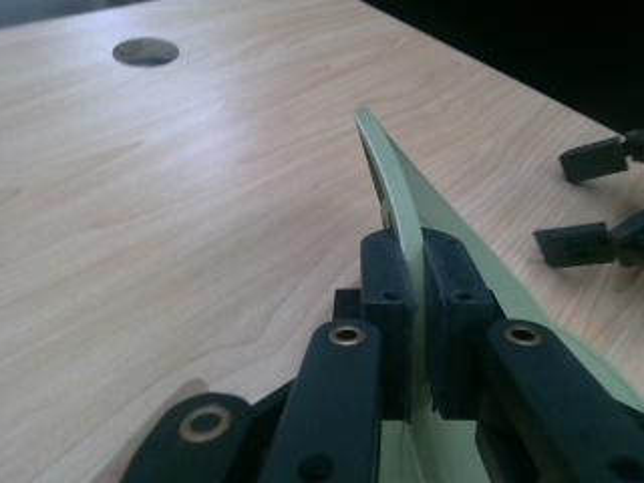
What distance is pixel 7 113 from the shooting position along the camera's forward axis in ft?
0.983

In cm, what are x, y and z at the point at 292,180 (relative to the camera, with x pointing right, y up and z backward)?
(-1.8, 3.9, -28.1)

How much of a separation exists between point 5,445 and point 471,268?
184mm

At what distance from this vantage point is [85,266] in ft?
0.744

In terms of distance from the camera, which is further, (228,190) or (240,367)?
(228,190)

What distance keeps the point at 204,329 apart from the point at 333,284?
0.067m

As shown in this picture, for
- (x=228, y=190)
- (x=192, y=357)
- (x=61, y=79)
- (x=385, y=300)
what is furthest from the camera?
(x=61, y=79)

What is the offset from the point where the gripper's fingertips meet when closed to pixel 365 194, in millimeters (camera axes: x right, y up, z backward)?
(8, 38, -166)

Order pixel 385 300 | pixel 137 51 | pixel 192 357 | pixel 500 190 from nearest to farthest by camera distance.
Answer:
pixel 385 300, pixel 192 357, pixel 500 190, pixel 137 51

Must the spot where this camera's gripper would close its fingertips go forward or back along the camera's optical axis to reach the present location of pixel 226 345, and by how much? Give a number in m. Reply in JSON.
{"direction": "forward", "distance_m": 0.092}

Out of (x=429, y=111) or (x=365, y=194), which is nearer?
(x=365, y=194)

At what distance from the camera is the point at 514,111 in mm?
361

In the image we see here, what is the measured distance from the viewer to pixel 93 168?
27.3 centimetres

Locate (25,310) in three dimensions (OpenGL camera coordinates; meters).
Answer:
(-0.133, -0.031, -0.209)

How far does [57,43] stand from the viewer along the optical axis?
0.362 m

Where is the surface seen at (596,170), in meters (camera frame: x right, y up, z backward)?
(0.193, 0.050, -0.289)

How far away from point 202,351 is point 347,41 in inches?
13.07

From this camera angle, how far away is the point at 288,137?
309 mm

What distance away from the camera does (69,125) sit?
0.297 m

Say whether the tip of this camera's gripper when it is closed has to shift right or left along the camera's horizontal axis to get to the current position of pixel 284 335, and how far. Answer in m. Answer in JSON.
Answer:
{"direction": "left", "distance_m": 0.037}

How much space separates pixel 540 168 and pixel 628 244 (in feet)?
0.405

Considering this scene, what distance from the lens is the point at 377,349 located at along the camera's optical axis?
6.8 centimetres

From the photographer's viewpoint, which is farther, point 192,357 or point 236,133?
point 236,133

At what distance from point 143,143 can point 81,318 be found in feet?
0.423

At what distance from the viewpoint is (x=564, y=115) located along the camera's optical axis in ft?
1.197

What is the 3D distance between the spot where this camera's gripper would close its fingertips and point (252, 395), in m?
0.109

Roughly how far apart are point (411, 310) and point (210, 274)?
0.168 metres
